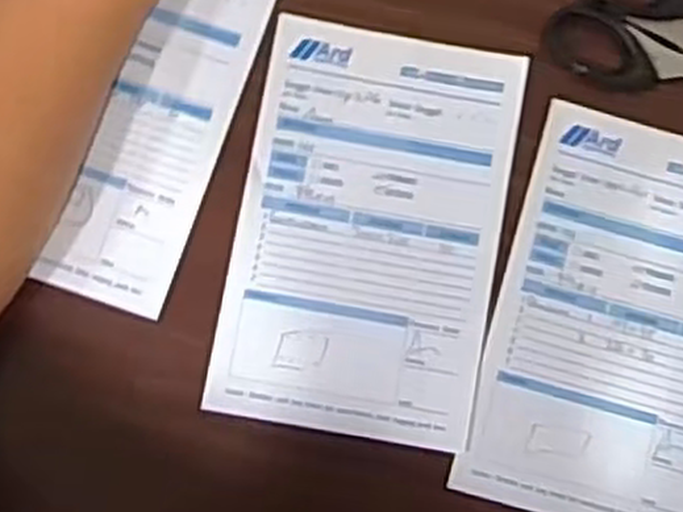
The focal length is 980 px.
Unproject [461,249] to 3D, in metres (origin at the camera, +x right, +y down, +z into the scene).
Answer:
(0.049, -0.003, 0.399)

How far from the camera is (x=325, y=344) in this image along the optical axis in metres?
0.40

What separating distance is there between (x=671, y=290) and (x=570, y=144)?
0.239 feet

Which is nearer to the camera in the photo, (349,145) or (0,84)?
(0,84)

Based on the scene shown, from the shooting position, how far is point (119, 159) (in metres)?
0.40

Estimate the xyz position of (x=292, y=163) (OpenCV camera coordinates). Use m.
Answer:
(-0.020, -0.038, 0.401)

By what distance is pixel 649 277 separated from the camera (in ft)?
1.32

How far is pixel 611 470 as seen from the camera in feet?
1.29

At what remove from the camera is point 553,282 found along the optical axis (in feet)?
1.31

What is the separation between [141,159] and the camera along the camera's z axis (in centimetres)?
40.0

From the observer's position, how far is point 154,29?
0.41 metres

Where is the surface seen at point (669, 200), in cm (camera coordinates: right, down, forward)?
(13.6, -2.3, 40.4)

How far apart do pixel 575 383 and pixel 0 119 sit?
240mm

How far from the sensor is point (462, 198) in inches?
15.80

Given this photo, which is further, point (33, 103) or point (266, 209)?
point (266, 209)

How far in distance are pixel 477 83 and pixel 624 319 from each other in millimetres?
114

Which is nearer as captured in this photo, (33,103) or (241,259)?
(33,103)

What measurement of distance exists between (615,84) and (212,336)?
0.19m

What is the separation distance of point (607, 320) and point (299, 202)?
134mm

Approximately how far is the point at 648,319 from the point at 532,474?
79 mm

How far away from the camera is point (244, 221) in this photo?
39.7cm
